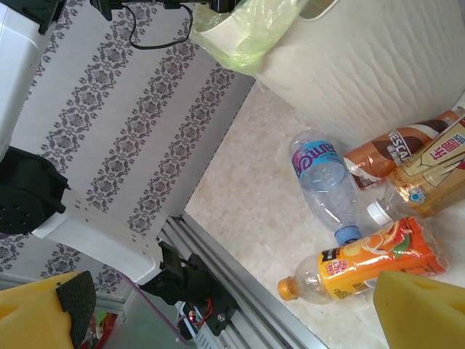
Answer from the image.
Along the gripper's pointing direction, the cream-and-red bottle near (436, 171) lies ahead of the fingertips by 8 inches.
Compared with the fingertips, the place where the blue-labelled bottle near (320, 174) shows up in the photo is higher.
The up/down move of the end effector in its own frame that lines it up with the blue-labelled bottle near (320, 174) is 4 inches down.
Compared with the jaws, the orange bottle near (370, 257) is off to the right.
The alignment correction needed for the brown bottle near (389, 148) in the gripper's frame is 8 inches right and 2 inches down.
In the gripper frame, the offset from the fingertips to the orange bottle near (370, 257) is 6 inches right, 6 inches down and 7 inches forward.
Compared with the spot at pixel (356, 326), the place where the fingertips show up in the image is higher.
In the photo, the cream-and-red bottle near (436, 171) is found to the right of the gripper.
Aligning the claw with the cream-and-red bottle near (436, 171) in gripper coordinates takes 8 inches right and 2 inches down.
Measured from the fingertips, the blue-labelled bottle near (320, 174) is 14 inches away.
